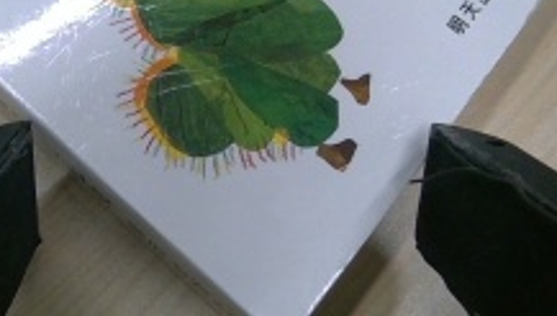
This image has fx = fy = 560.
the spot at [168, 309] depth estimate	101 millimetres
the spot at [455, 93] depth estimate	105 millimetres
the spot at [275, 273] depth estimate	87 millimetres
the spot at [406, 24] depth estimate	107 millimetres
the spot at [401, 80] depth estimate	103 millimetres
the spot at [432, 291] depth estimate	116 millimetres
